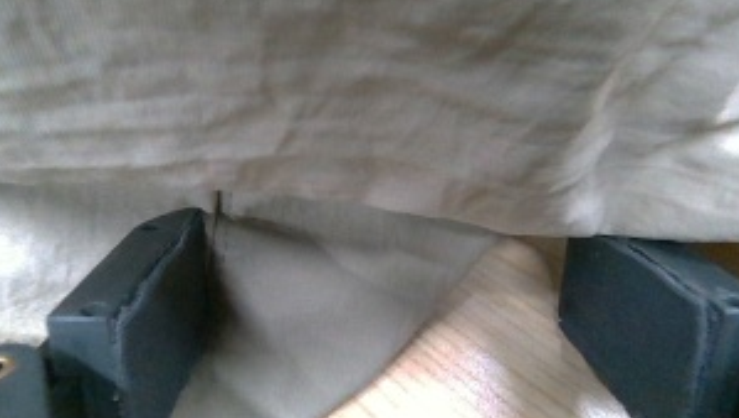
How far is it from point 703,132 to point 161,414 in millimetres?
83

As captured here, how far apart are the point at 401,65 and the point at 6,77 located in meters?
0.05

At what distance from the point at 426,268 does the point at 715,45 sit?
0.173 ft

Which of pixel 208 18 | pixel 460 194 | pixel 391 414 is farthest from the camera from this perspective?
pixel 391 414

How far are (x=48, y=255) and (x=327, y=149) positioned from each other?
0.06m

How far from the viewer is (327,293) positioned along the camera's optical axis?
0.10 metres

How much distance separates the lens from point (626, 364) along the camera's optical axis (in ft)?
0.26

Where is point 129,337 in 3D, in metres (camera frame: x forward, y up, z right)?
(0.065, -0.016, -0.030)

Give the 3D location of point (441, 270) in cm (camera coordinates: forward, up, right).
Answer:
(9.5, -1.1, 1.2)

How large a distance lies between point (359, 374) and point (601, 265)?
4.2cm

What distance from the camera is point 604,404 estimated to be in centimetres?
11.0

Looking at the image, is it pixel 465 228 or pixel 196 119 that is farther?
pixel 465 228

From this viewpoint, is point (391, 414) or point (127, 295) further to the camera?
point (391, 414)

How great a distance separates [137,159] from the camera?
7.2cm

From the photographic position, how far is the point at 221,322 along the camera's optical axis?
0.10 m

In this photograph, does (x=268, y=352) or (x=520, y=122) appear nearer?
(x=520, y=122)

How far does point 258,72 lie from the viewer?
63 mm

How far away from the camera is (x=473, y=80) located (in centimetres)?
6.3

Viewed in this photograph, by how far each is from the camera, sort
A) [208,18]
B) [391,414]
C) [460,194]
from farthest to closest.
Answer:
[391,414] > [460,194] > [208,18]

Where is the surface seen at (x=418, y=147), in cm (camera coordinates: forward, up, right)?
(7.2, 0.8, 0.6)

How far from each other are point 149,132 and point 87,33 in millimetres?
15

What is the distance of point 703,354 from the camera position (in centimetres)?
6.8

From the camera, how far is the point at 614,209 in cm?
8.0
